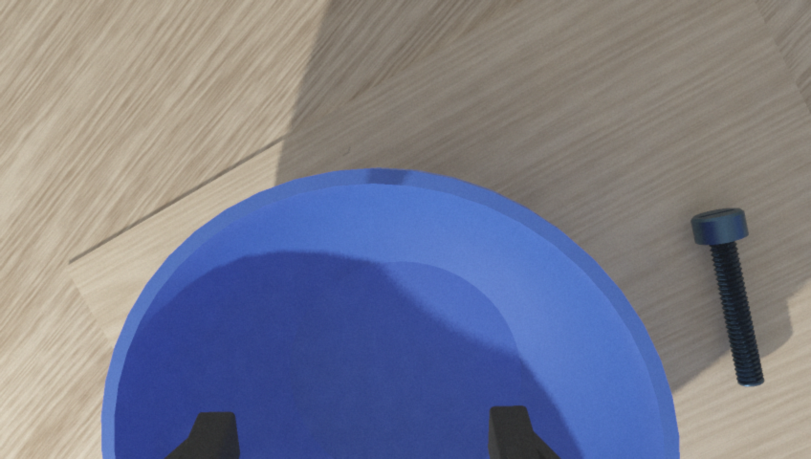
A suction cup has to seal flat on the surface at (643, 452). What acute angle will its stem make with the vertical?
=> Approx. 84°.
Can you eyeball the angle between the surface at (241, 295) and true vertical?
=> Approx. 35°.
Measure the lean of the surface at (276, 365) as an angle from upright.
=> Approx. 51°.
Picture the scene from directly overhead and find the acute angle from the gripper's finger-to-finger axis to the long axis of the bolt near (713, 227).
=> Approx. 77°.
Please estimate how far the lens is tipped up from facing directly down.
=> Approx. 10°.
